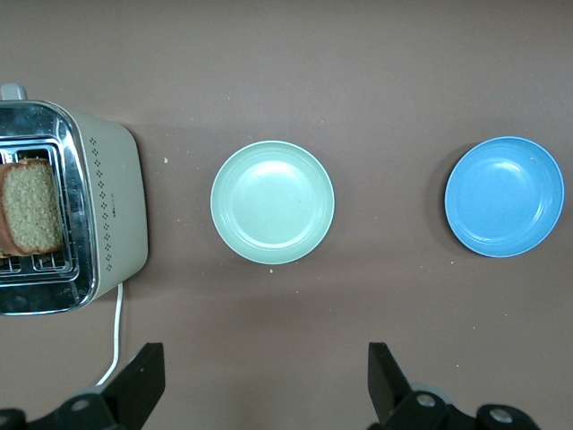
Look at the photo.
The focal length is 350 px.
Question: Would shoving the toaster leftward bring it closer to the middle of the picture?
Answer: No

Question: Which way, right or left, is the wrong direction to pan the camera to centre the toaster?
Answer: Right

